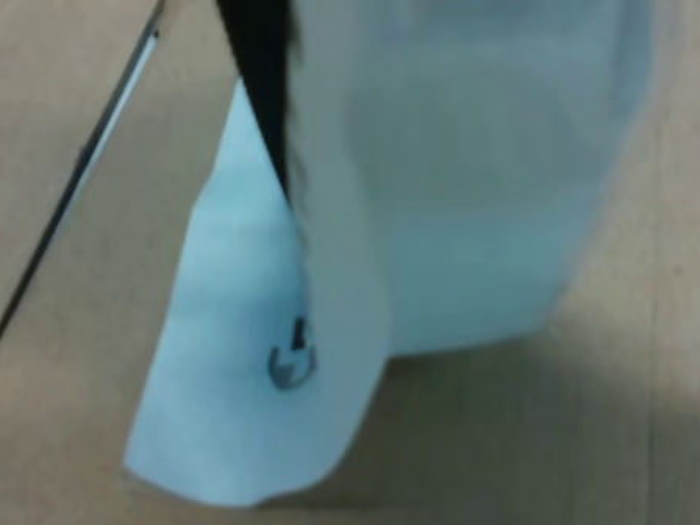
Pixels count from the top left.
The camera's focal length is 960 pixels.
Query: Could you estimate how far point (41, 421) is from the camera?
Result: 11 centimetres.
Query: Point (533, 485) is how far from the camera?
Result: 10 centimetres.
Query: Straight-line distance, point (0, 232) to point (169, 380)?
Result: 3 centimetres.
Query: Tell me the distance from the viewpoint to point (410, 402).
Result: 11 centimetres.
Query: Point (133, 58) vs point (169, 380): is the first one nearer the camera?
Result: No.
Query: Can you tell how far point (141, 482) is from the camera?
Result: 10 centimetres.
